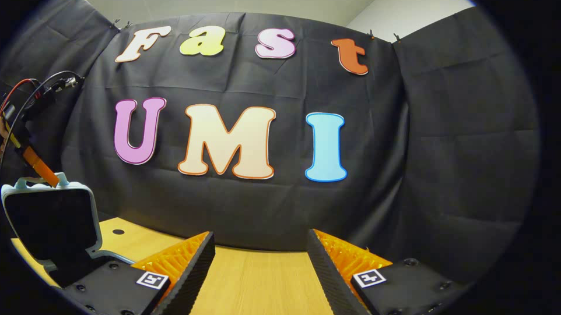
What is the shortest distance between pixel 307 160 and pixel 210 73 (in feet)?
1.85

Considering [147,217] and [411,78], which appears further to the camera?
[411,78]

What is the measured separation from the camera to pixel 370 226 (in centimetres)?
75.5

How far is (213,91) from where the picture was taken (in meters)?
0.66

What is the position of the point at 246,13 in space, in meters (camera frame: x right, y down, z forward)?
(-0.165, -0.918, 0.743)

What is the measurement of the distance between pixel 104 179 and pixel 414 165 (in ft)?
4.64

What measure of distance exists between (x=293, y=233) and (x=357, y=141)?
1.603 feet

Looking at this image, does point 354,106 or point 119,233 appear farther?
point 354,106

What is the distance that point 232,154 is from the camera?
64.5 centimetres

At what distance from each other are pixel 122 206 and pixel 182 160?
38.3 centimetres

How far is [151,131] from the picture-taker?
57.6 centimetres

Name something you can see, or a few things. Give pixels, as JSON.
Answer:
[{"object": "suitcase lid", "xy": [49, 221]}]

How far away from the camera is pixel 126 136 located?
55.1 centimetres

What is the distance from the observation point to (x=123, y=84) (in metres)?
0.57

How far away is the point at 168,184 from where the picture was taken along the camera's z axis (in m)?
0.59

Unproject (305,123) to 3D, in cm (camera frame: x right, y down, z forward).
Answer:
(9.8, -14.7, 71.1)

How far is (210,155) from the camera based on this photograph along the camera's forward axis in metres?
0.63
